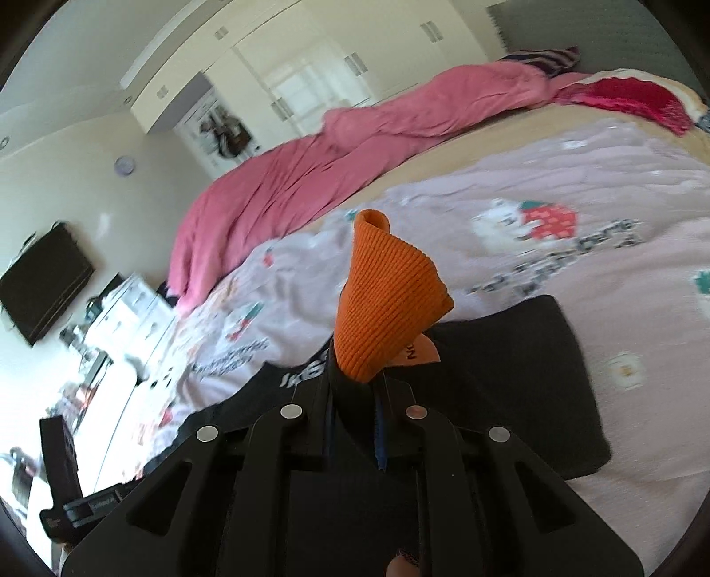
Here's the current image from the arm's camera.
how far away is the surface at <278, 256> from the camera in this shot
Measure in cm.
71.6cm
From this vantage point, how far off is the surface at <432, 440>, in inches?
2.5in
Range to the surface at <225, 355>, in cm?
50.7cm
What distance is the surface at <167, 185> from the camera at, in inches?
87.8in
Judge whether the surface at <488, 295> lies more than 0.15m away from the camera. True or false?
true
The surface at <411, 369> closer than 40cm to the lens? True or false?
true
